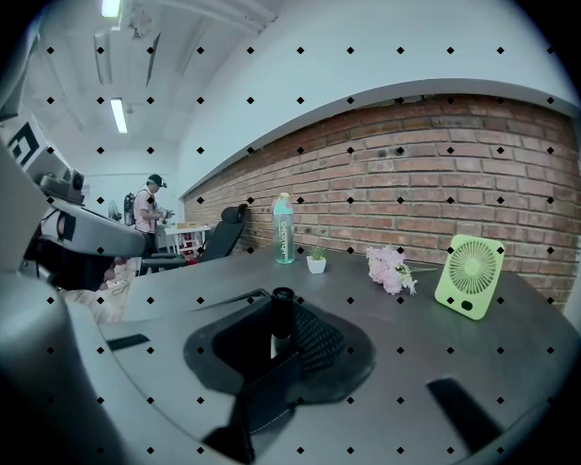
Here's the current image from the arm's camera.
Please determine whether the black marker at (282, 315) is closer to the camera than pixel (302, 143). yes
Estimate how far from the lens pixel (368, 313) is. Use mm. 262
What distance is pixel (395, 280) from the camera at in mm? 299
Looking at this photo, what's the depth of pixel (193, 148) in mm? 1929
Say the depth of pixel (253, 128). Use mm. 826
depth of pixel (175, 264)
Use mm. 648
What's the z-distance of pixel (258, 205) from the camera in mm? 1109
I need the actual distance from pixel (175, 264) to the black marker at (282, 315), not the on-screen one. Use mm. 843
